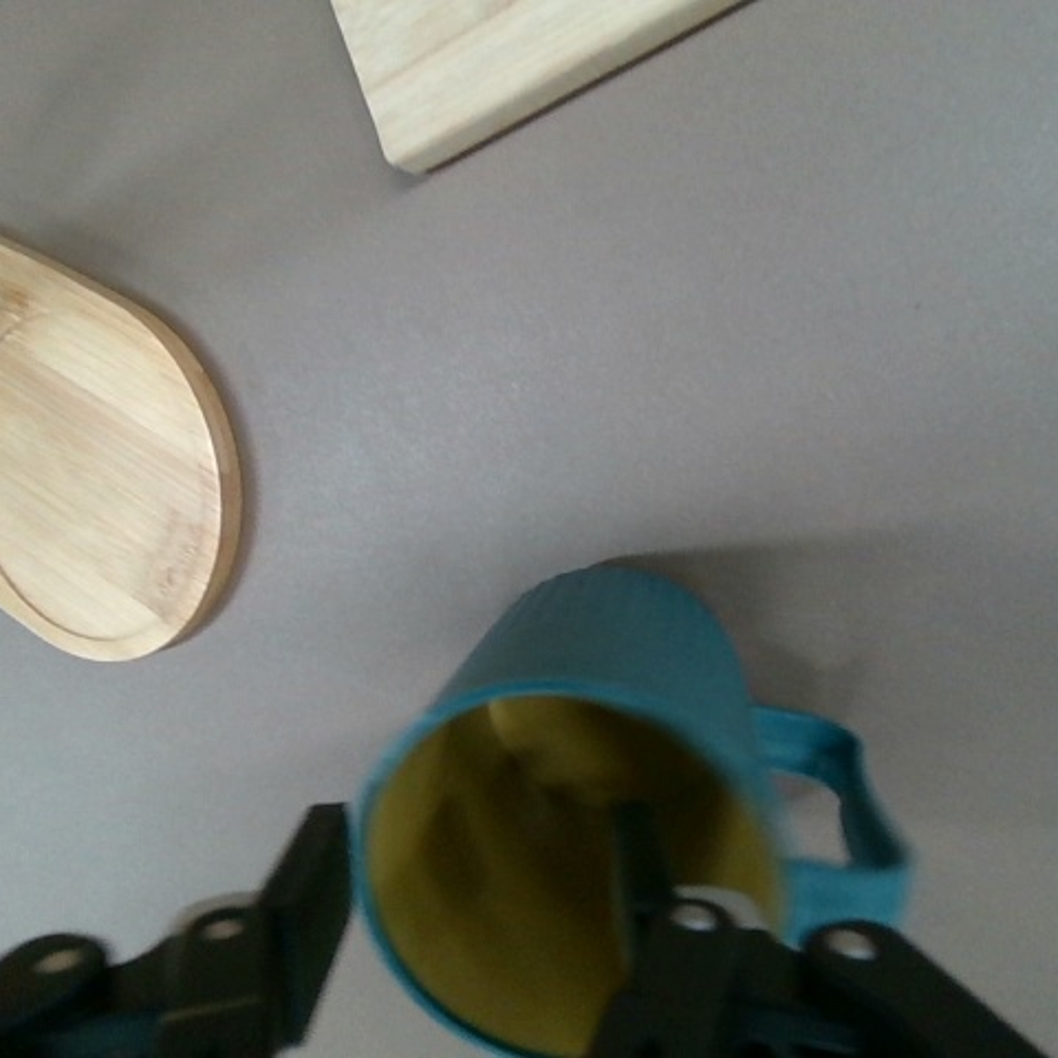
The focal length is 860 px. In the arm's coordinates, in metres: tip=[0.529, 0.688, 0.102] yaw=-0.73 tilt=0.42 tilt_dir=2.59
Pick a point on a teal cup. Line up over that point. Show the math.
Teal cup: at (481, 860)
Where the gripper would land: (613, 693)
Error right in the image ≈ -0.015 m
Error up in the image ≈ -0.024 m
Image right, in the arm's axes = (cos(yaw), sin(yaw)) = (cos(-0.73), sin(-0.73)) = (0.745, -0.667)
Image up, in the arm's axes = (-sin(yaw), cos(yaw)) = (0.667, 0.745)
Move = error right * image right + error up * image up = -0.015 * (0.745, -0.667) + (-0.024) * (0.667, 0.745) = (-0.027, -0.008) m
Target = tip + move = (0.529, 0.688) + (-0.027, -0.008) = (0.502, 0.680) m
Distance to move = sqrt((-0.027)^2 + (-0.008)^2) = 0.028 m
Already lined up (within 0.02 m)? 0.028 >= 0.02, so no
